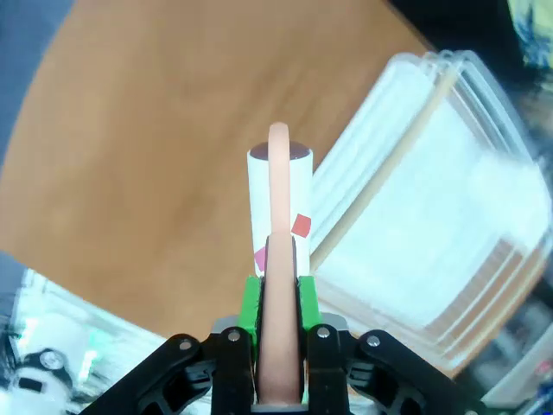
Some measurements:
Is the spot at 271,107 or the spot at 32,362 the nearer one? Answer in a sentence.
Measured from the camera, the closer of the spot at 271,107 and the spot at 32,362 is the spot at 271,107.
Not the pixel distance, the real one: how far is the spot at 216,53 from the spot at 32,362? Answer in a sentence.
distance from the spot at 216,53 to the spot at 32,362 is roughly 28.7 in
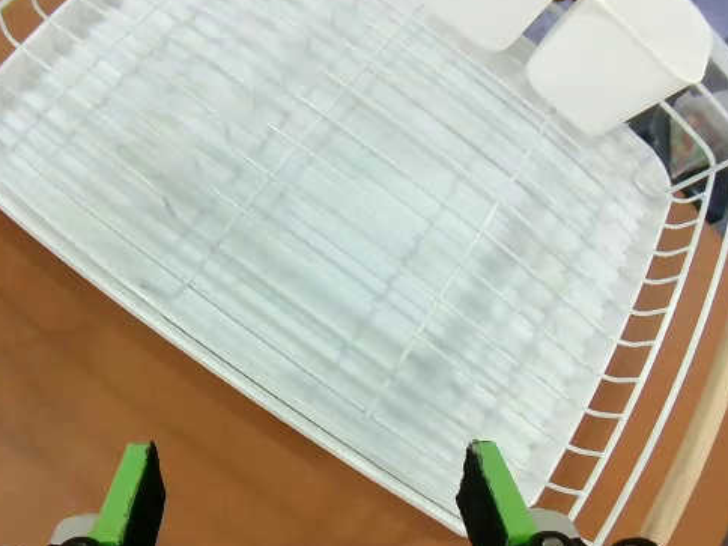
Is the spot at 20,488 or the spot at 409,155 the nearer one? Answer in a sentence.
Measured from the camera, the closer of the spot at 20,488 and the spot at 409,155 is the spot at 20,488.
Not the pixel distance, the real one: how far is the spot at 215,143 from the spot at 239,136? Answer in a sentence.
distance from the spot at 215,143 to the spot at 239,136 is roughly 0.6 in
